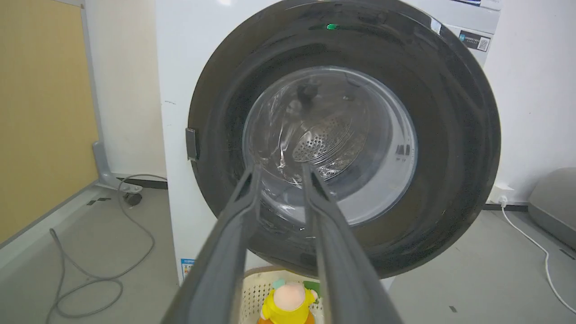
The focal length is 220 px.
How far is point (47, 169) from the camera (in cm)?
72.0
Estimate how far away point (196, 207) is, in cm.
50.4
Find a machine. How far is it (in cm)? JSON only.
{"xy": [339, 86], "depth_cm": 42.5}
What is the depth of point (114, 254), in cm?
71.7
